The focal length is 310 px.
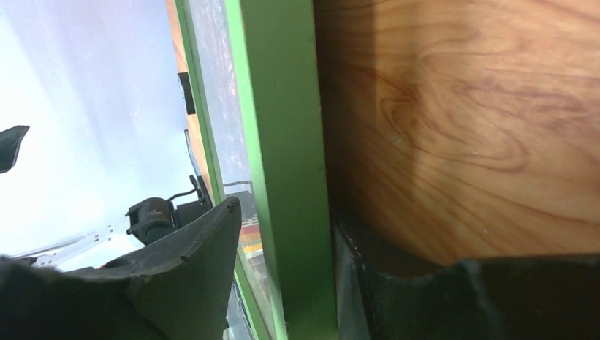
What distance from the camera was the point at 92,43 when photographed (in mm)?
675

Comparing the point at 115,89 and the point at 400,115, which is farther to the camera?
the point at 115,89

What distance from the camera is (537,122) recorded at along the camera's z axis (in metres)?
0.061

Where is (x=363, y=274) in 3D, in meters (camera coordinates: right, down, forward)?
(0.016, 0.025, 0.077)

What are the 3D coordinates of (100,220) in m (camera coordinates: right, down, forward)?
(-0.586, 0.148, 0.908)

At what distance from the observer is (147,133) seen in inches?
32.91

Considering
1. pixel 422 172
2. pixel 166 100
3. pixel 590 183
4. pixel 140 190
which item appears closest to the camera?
pixel 590 183

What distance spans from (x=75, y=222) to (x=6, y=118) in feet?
1.087

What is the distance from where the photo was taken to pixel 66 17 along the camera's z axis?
63.2 centimetres

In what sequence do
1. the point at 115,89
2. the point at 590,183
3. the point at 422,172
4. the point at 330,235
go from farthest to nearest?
the point at 115,89, the point at 330,235, the point at 422,172, the point at 590,183

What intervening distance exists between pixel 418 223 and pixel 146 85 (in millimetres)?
824

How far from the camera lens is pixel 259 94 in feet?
0.293

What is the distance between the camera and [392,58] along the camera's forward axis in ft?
0.301

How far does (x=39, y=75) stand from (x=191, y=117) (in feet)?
1.190

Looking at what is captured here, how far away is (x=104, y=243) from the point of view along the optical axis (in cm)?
58.4

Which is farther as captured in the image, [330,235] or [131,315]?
[330,235]

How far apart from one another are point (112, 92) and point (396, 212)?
826 millimetres

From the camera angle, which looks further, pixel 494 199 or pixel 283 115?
pixel 283 115

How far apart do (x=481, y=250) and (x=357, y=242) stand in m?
0.032

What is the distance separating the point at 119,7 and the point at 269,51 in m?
0.762

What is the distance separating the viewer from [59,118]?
0.723 m

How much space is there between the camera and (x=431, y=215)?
3.63 inches

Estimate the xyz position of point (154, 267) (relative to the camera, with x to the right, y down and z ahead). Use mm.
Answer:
(-32, 21, 68)
